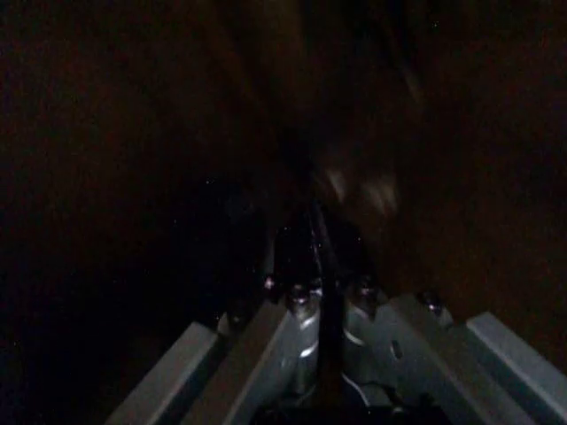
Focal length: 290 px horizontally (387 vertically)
**Give me the range from the camera to pixel (312, 243). Measure in meters. Just the number.**
0.110

**Looking at this photo, what's the depth of pixel (366, 299) in meters? Just the number.**
0.088

**What distance separates pixel (366, 299) from pixel (312, 243) in meters? Just the number.**
0.028

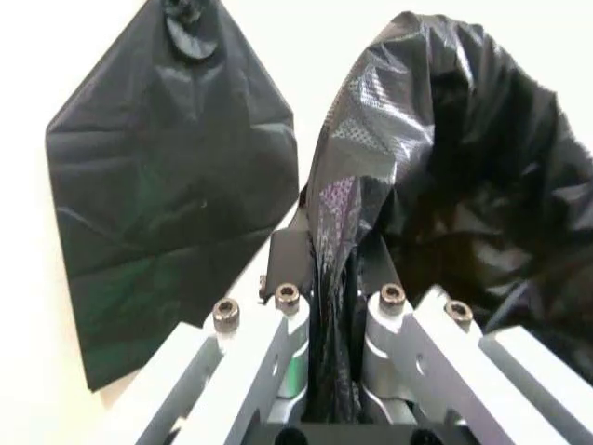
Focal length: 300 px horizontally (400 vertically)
**Give me the range from the camera to pixel (454, 378). Measure in meters. Just the number.**
0.061

**Looking at this photo, what's the depth of pixel (198, 164) in meters? Just the number.**
0.386

**What distance separates pixel (454, 378) from pixel (120, 313) in meters? Just the number.**
0.406

